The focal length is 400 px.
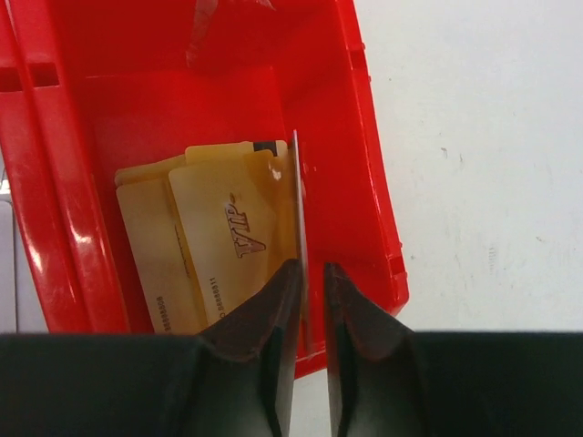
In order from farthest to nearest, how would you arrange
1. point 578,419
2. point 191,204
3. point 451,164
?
point 451,164
point 191,204
point 578,419

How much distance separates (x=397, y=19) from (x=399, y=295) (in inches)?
7.42

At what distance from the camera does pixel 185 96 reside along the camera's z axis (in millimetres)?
201

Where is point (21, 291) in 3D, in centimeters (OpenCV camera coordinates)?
(-10.9, 3.0, 16.6)

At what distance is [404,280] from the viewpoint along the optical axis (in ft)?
0.565

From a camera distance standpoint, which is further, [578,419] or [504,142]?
[504,142]

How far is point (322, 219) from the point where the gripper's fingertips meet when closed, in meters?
0.058

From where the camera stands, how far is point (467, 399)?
29 mm

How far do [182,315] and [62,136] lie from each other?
10.1 centimetres

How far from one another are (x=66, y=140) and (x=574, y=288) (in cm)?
38.3

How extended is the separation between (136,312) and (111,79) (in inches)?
4.23

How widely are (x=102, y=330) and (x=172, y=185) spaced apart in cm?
7.8

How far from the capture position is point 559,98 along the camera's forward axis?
0.316m

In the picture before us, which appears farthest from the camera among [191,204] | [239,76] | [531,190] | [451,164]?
[531,190]

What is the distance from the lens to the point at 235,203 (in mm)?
193

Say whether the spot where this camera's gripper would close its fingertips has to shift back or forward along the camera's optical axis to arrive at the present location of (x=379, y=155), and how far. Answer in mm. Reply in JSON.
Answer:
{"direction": "forward", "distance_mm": 22}

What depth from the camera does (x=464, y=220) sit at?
0.916 feet

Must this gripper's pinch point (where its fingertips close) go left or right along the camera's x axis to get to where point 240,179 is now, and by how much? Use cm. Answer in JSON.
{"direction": "left", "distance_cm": 3.2}

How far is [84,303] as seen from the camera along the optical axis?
0.401ft

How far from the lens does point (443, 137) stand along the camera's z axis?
0.271m

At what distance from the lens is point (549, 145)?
0.312 metres

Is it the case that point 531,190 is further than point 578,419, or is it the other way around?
point 531,190

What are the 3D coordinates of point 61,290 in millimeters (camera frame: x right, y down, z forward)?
(-67, 21, 120)

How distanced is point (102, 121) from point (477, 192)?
0.808ft

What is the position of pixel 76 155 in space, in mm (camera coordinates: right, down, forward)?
(-63, -19, 119)

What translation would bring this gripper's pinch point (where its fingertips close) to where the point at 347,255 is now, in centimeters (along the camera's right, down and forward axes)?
(2.0, 0.0, 4.1)

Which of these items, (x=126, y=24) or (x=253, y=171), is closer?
(x=126, y=24)
